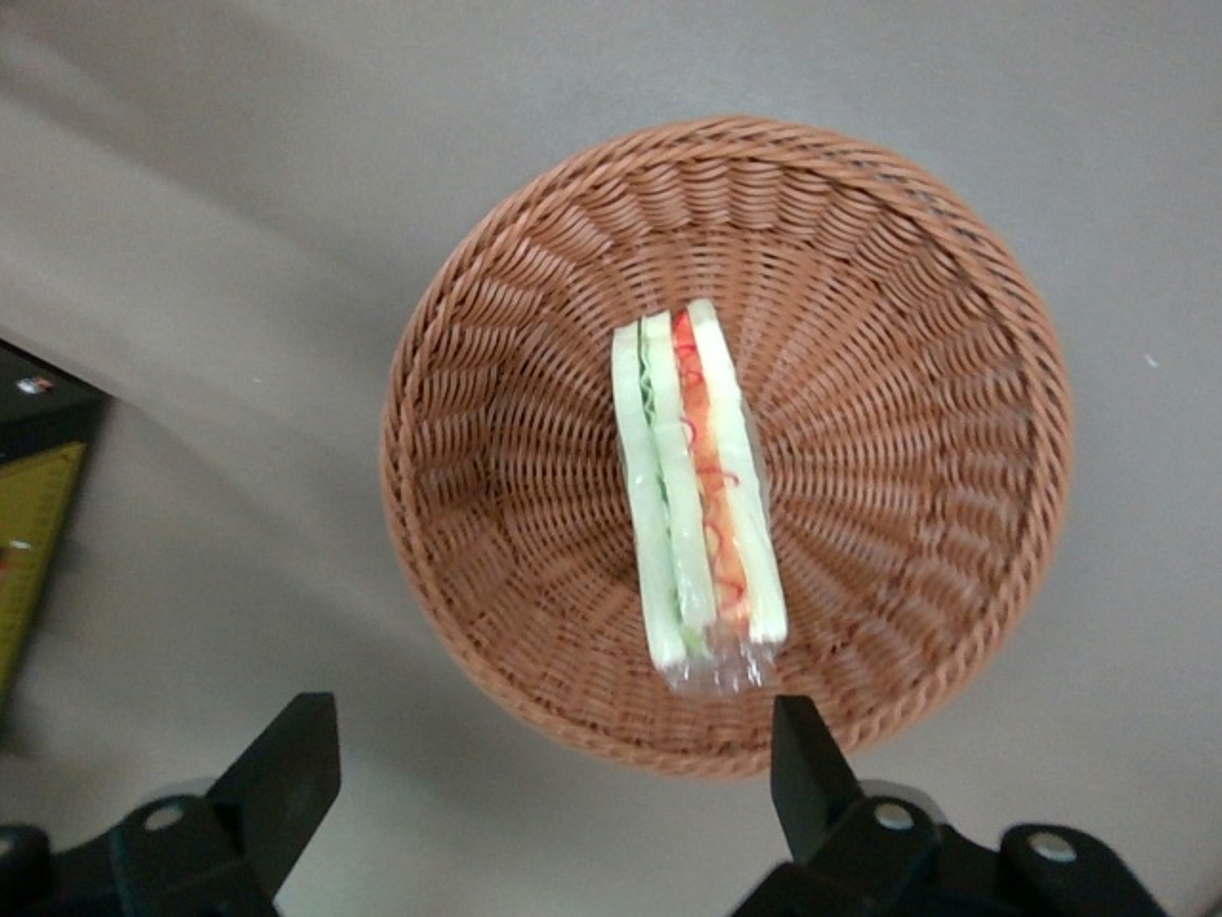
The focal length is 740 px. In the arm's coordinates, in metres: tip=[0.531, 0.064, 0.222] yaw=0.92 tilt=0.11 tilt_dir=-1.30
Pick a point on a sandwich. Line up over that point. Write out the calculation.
Sandwich: pixel (697, 497)
Spot straight below the gripper: (616, 471)
Gap right in the image ≈ 0.036 m
Gap up in the image ≈ 0.011 m (measured parallel to the ground, though from here the point appears below the landing spot)
Image right, in the arm's axes = (cos(yaw), sin(yaw)) = (cos(0.92), sin(0.92)) = (0.606, 0.796)
Image up, in the arm's axes = (-sin(yaw), cos(yaw)) = (-0.796, 0.606)
Move = gap right * image right + gap up * image up = 0.036 * (0.606, 0.796) + 0.011 * (-0.796, 0.606) = (0.013, 0.035) m
New position = tip + move = (0.531, 0.064) + (0.013, 0.035) = (0.544, 0.099) m
Distance to move = sqrt(0.013^2 + 0.035^2) = 0.037 m
Already lined up (within 0.02 m)? 0.037 >= 0.02, so no
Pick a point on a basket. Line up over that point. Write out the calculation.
Basket: pixel (898, 461)
Spot straight below the gripper: (616, 471)
Gap right in the image ≈ 0.134 m
Gap up in the image ≈ 0.006 m
Image right, in the arm's axes = (cos(yaw), sin(yaw)) = (cos(0.92), sin(0.92)) = (0.606, 0.796)
Image up, in the arm's axes = (-sin(yaw), cos(yaw)) = (-0.796, 0.606)
Move = gap right * image right + gap up * image up = 0.134 * (0.606, 0.796) + 0.006 * (-0.796, 0.606) = (0.076, 0.110) m
New position = tip + move = (0.531, 0.064) + (0.076, 0.110) = (0.607, 0.174) m
Distance to move = sqrt(0.076^2 + 0.110^2) = 0.134 m
Already lined up (within 0.02 m)? 0.134 >= 0.02, so no
